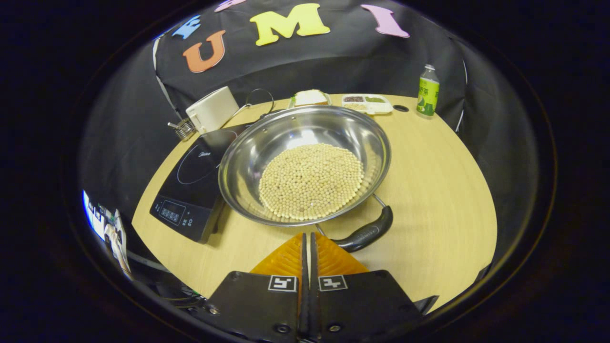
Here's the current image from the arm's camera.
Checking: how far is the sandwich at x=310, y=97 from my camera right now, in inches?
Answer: 18.4in
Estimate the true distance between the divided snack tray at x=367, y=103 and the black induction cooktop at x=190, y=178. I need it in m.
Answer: 0.547m
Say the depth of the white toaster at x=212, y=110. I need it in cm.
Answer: 44.8cm
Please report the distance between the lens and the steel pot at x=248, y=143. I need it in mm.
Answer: 298mm
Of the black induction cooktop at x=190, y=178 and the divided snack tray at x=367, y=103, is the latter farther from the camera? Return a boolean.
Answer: True
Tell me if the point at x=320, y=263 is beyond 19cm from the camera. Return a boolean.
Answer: False
